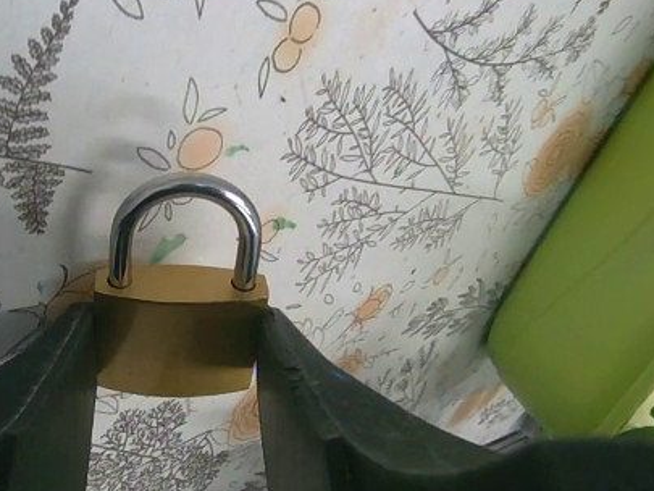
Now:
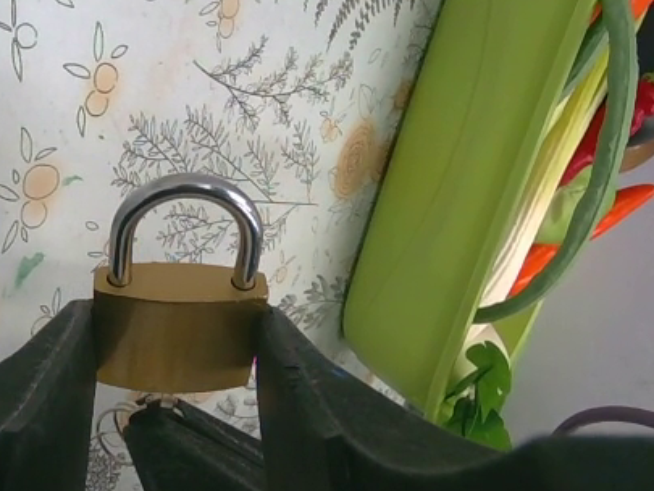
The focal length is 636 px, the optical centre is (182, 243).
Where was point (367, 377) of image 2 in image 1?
[494, 386]
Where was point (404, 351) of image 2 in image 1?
[564, 384]
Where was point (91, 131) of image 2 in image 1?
[272, 91]
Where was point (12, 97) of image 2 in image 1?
[185, 38]
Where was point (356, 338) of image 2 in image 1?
[502, 351]
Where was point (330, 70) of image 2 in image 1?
[567, 38]
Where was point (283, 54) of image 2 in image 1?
[520, 12]
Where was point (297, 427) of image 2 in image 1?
on the gripper
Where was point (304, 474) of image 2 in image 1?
on the gripper
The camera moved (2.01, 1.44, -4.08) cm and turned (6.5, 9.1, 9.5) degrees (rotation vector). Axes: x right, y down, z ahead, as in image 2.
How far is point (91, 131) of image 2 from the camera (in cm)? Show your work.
Match in image 1: (272, 91)
Lens distortion: small
Corrected for the turn = (272, 91) rotated by (-6.5, -9.1, -9.5) degrees = (150, 162)
Shift in x = 150 - 91 = 59 px
Pixels from centre = 150 - 182 = -32 px
Depth = (focal length * move right - pixels from centre * move ahead) / shift = (636 * 2.01 - (-32) * (-4.08)) / 59 = (1278.36 - 130.56) / 59 = 1147.8 / 59 = 19.5 cm
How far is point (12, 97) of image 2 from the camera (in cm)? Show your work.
Match in image 1: (185, 38)
Lens distortion: small
Corrected for the turn = (185, 38) rotated by (-6.5, -9.1, -9.5) degrees = (57, 123)
Shift in x = 57 - 12 = 45 px
Pixels from centre = 57 - 182 = -125 px
Depth = (focal length * move right - pixels from centre * move ahead) / shift = (636 * 2.01 - (-125) * (-4.08)) / 45 = (1278.36 - 510) / 45 = 768.36 / 45 = 17.1 cm
